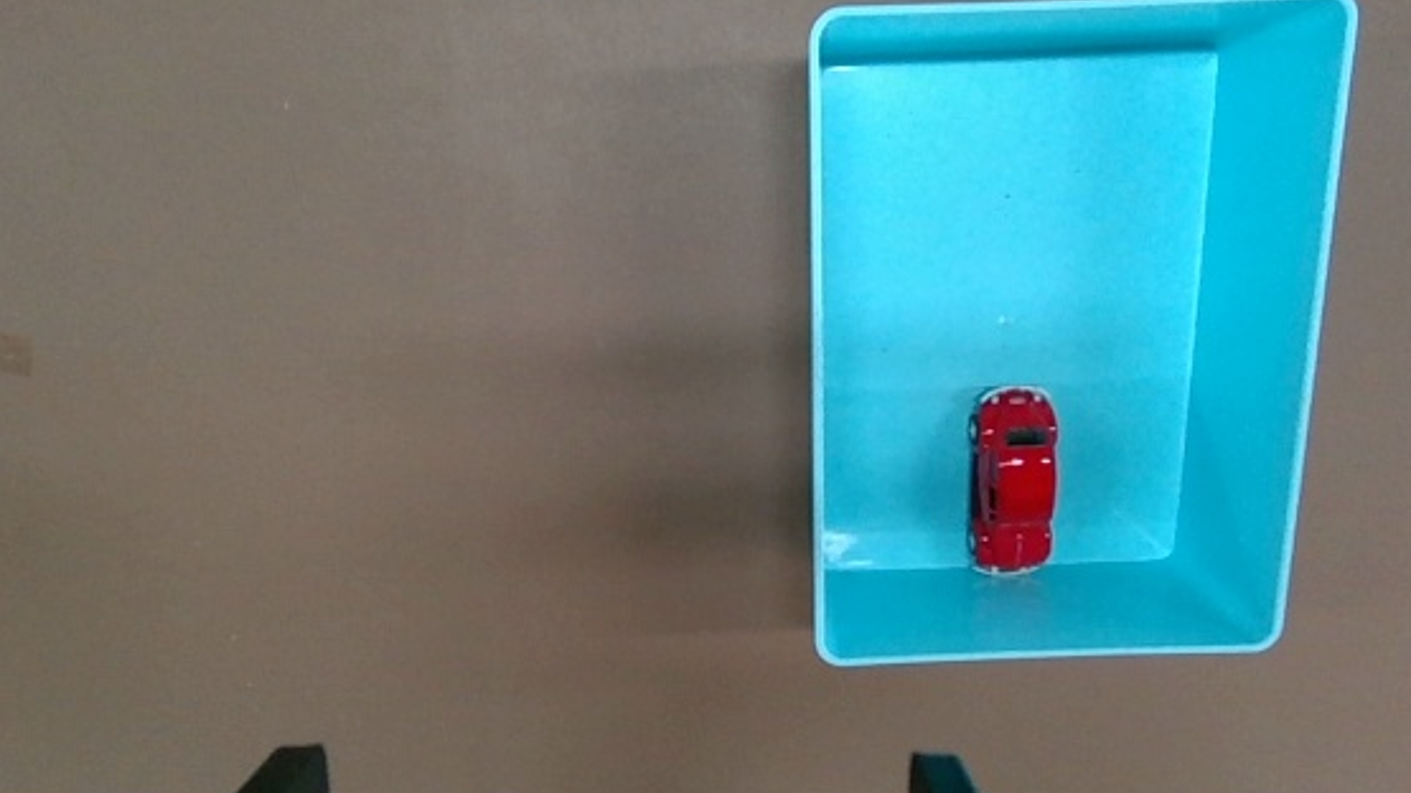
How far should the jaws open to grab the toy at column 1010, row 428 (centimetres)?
Around 4.4 centimeters

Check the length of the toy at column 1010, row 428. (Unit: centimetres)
Around 10.9 centimeters

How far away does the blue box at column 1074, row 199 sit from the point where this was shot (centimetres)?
Around 54.7 centimeters

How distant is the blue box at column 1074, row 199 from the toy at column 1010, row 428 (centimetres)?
Around 13.2 centimeters

